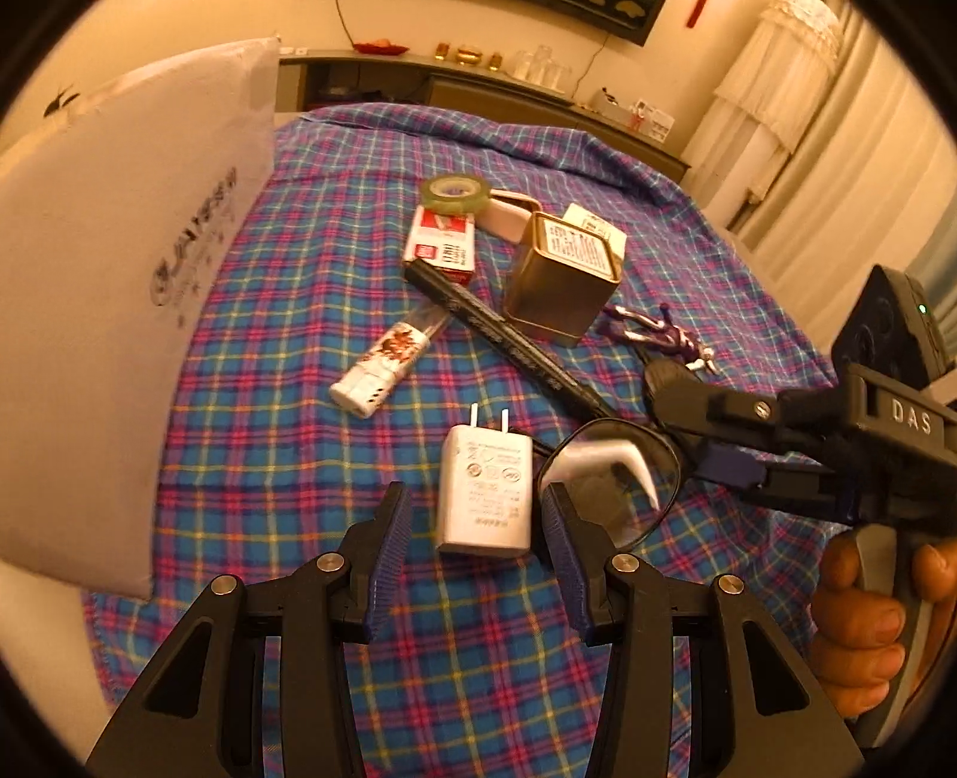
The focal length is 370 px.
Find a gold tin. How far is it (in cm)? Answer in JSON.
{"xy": [566, 271], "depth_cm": 16.2}
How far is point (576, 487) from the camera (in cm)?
13.6
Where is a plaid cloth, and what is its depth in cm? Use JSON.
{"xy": [477, 679], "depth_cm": 10.0}
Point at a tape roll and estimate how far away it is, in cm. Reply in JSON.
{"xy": [450, 195], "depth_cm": 21.2}
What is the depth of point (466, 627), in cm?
11.0
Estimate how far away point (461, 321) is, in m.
0.170
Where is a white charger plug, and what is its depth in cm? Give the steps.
Pixel: (486, 465)
Endpoints: (440, 477), (532, 483)
Size in the image = √((532 − 440)² + (483 − 477)²) = 92 px
Actual size ≈ 3.2 cm
Distance from the camera = focal length × actual size ÷ size in the image = 370 × 3.2 ÷ 92 = 12.9 cm
